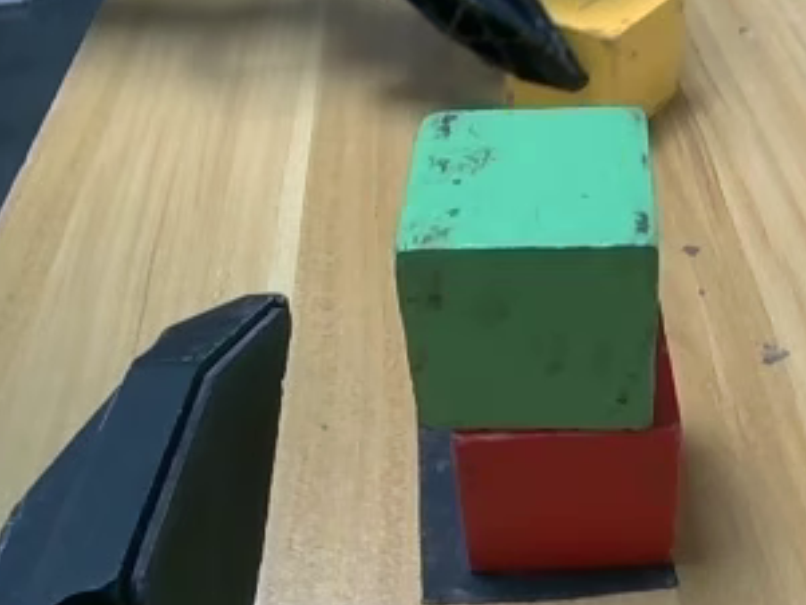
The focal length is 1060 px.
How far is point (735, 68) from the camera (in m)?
0.346
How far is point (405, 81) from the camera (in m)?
0.348
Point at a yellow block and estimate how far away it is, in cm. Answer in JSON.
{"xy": [619, 17], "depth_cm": 29.5}
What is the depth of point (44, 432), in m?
0.234
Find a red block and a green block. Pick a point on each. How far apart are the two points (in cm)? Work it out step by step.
Red block: pixel (550, 499), depth ~ 18.7 cm
Green block: pixel (531, 223), depth ~ 15.8 cm
Offset in the image plane ~ 4.7 cm
Depth offset = 18.7 - 15.8 = 2.9 cm
Straight-line distance = sqrt(offset in the image plane**2 + depth offset**2) = sqrt(4.7**2 + 2.9**2) = 5.5 cm
